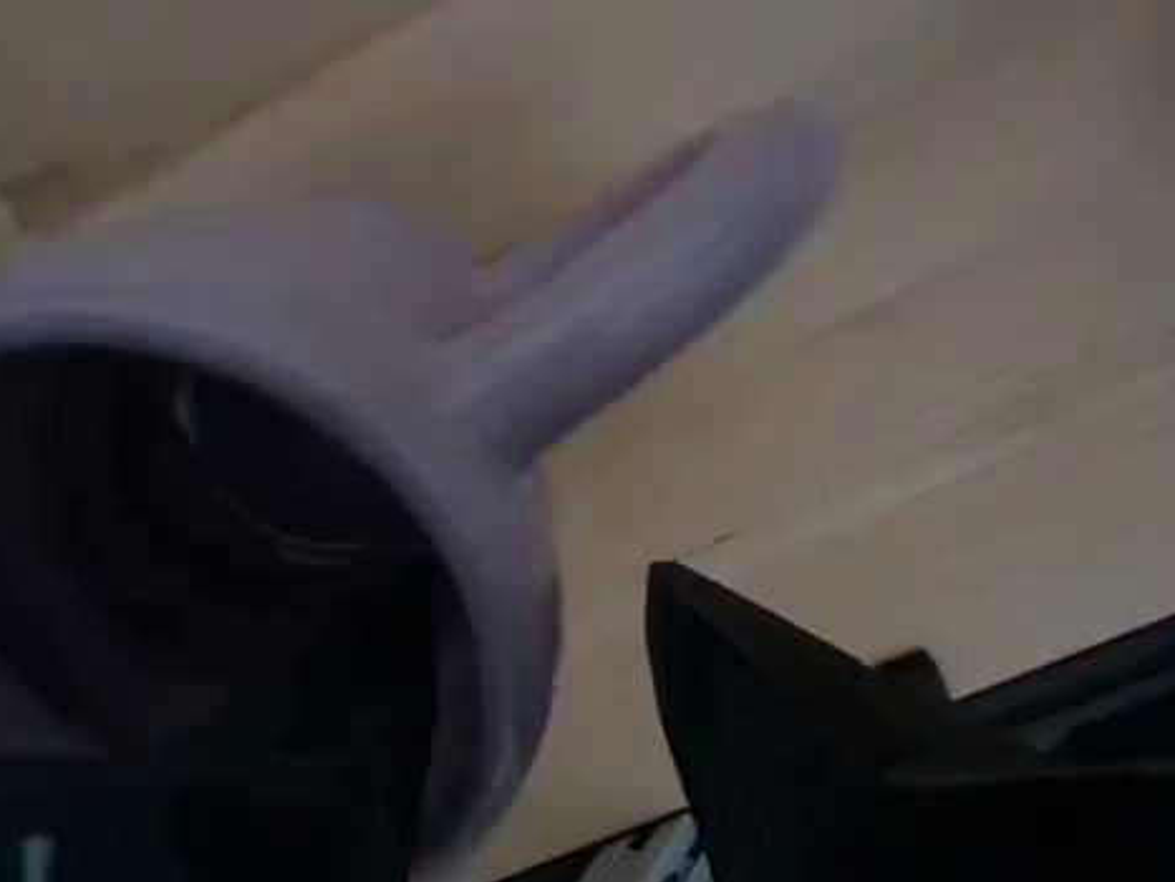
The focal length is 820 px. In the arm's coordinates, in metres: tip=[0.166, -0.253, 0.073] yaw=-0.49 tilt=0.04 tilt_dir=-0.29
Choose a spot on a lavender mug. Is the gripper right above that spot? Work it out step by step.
Lavender mug: at (351, 361)
Spot straight below the gripper: (552, 602)
Offset right in the image: about -0.023 m
Offset up in the image: about 0.037 m
Image right, in the arm's axes = (cos(yaw), sin(yaw)) = (cos(-0.49), sin(-0.49)) = (0.882, -0.471)
Image up, in the arm's axes = (-sin(yaw), cos(yaw)) = (0.471, 0.882)
Move = offset right * image right + offset up * image up = -0.023 * (0.882, -0.471) + 0.037 * (0.471, 0.882) = (-0.003, 0.043) m
Target = tip + move = (0.166, -0.253) + (-0.003, 0.043) = (0.163, -0.210) m
Distance to move = sqrt((-0.003)^2 + 0.043^2) = 0.043 m
Lined up (within 0.02 m)? 0.043 >= 0.02, so no
